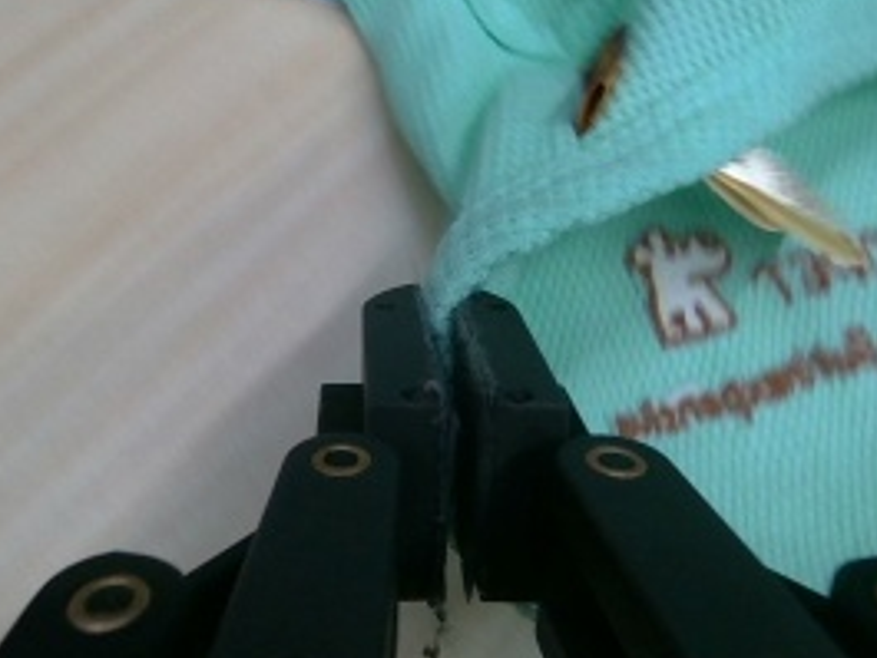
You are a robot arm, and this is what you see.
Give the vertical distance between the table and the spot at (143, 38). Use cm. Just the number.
0.0
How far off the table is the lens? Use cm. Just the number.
13.3
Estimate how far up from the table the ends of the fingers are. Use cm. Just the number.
2.5
